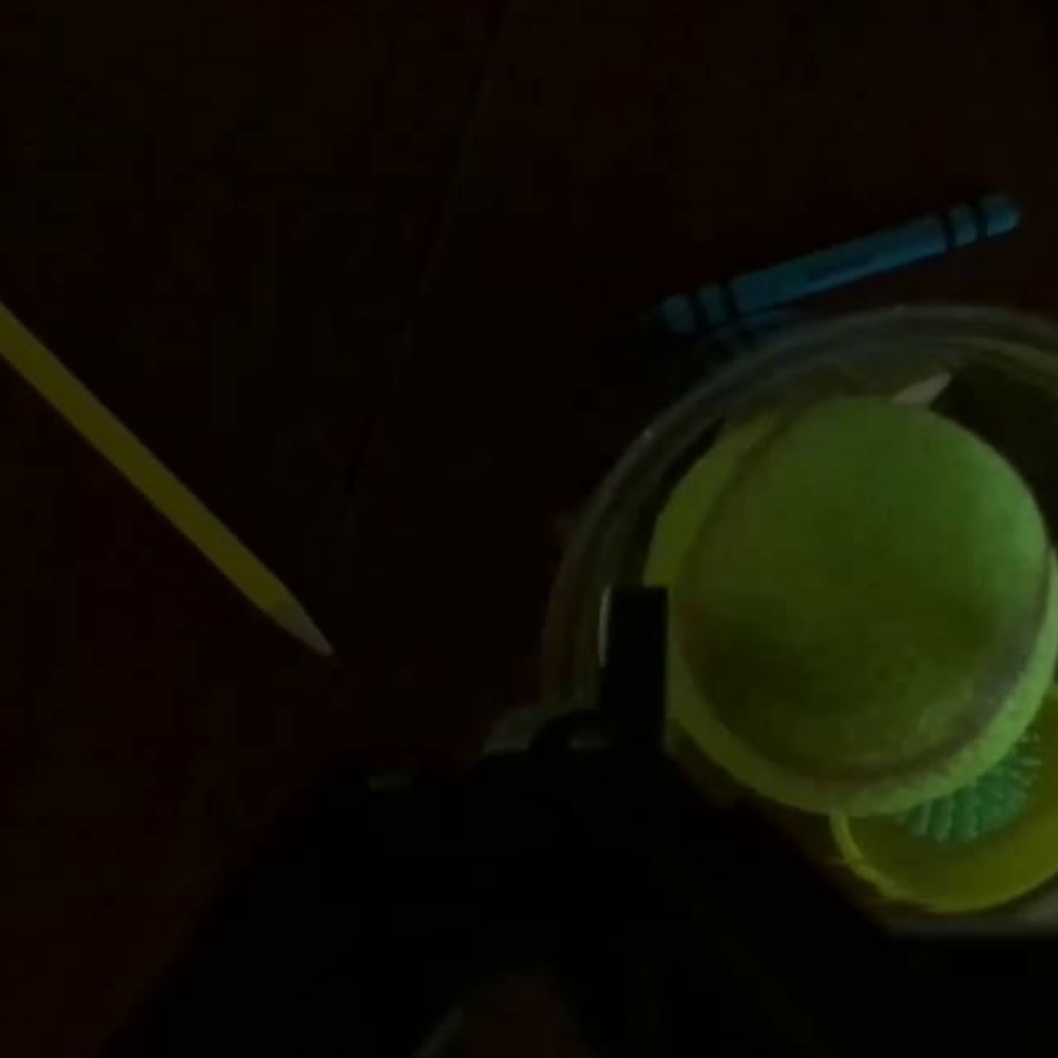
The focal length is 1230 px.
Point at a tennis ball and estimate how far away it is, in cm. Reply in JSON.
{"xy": [854, 566], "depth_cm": 17.6}
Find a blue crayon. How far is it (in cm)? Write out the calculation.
Pixel: (698, 310)
Edge pixels: (660, 324), (1014, 206)
Span in pixels = sqrt((1014 - 660)**2 + (324 - 206)**2) = 373 px
Physical span ~ 7.5 cm
Distance from the camera = focal length * physical span / span in pixels = 1230 * 7.5 / 373 = 24.7 cm
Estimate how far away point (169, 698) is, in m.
0.275
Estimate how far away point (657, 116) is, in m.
0.241
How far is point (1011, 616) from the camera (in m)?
0.174
